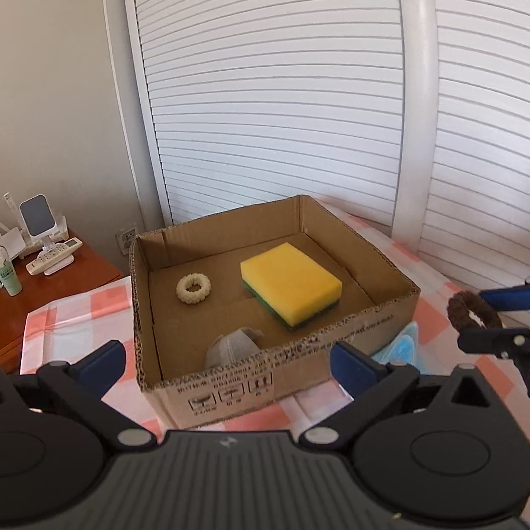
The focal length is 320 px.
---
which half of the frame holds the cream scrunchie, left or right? left
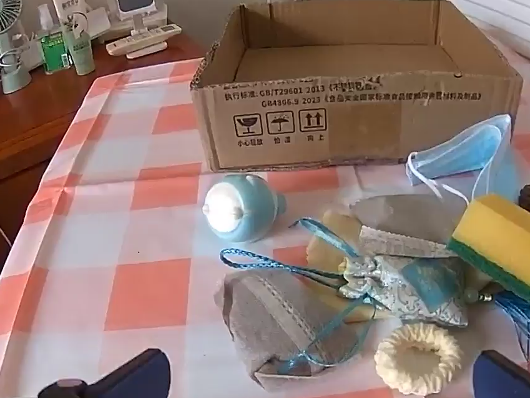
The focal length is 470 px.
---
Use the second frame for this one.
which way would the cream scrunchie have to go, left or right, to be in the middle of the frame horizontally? left
